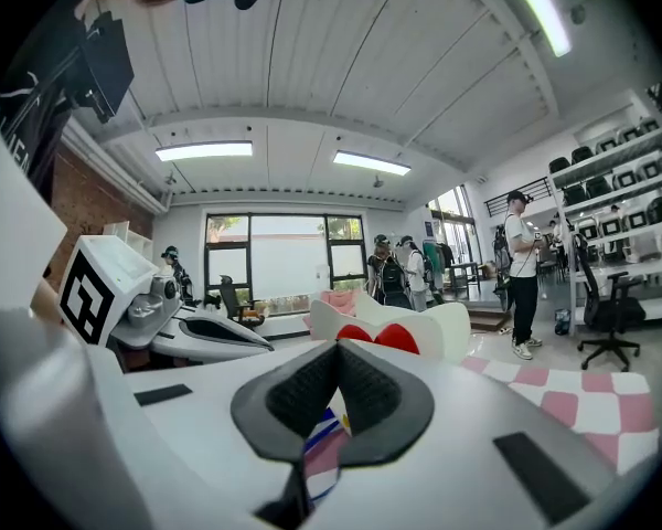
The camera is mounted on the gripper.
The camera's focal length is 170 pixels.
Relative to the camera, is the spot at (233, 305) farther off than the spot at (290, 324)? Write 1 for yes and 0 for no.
0
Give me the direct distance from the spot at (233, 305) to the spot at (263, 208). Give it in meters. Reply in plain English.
They're about 2.03 m apart.
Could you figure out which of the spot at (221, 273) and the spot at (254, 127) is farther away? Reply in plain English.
It would be the spot at (221, 273).
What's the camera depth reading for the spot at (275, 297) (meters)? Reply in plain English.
Approximately 3.39 m.
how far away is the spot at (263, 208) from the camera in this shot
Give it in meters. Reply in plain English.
Somewhere near 3.30 m.
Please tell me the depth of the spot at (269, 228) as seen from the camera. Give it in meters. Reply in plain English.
Approximately 3.47 m.
